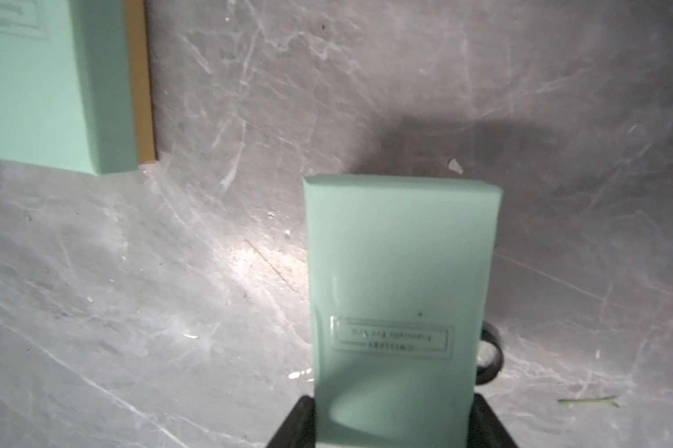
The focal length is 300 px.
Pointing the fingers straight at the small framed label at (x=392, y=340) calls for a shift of 0.3 centimetres to the right and 2.8 centimetres up.
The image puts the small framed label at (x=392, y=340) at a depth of 8.4 centimetres.
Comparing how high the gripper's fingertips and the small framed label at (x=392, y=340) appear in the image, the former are lower.
